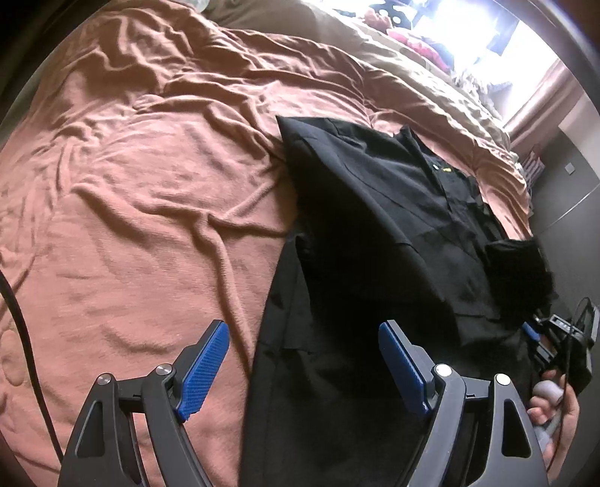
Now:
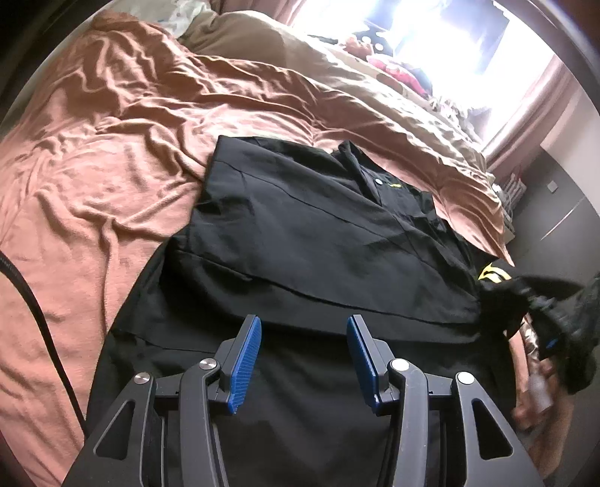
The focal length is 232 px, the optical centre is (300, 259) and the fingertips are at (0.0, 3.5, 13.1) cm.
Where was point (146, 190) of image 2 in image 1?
[234, 176]
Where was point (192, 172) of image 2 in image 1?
[279, 156]
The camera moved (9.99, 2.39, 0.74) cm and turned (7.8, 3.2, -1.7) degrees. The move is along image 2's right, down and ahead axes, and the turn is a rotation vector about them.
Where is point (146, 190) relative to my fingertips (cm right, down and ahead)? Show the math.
In image 1: (234, 176)
Lens distortion: too large to triangulate
Estimated depth: about 21.2 cm
Right of the camera: about -17.6 cm
Down from the camera: about -7.9 cm
From the fingertips = (right, down, depth) - fingertips = (-17.6, -7.9, 21.2) - (0.0, 3.5, 13.1) = (-17.6, -11.4, 8.1) cm
Between the fingers? no
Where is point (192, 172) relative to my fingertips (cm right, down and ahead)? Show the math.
In image 1: (279, 156)
Lens distortion: too large to triangulate
Estimated depth: about 24.7 cm
Right of the camera: about -13.2 cm
Down from the camera: about -10.6 cm
From the fingertips = (right, down, depth) - fingertips = (-13.2, -10.6, 24.7) - (0.0, 3.5, 13.1) = (-13.2, -14.1, 11.6) cm
Between the fingers? no
